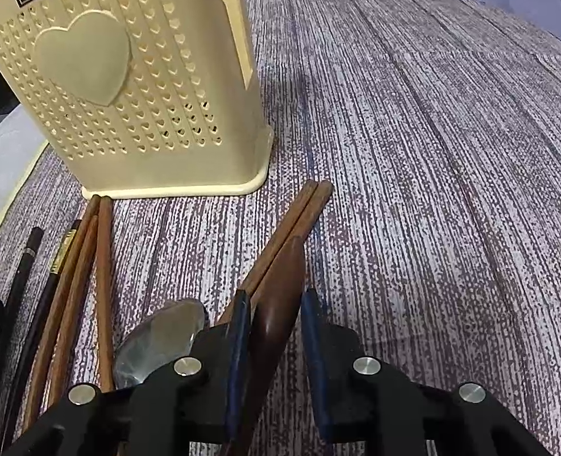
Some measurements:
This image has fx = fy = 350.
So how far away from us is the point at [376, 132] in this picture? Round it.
It's 0.21 m away.
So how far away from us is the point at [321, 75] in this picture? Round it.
It's 0.26 m away.
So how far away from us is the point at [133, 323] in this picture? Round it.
It's 0.15 m away.
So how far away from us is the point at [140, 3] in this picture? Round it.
It's 0.11 m away.
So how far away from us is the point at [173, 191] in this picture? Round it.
It's 0.20 m away.
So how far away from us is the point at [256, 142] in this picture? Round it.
It's 0.19 m away.
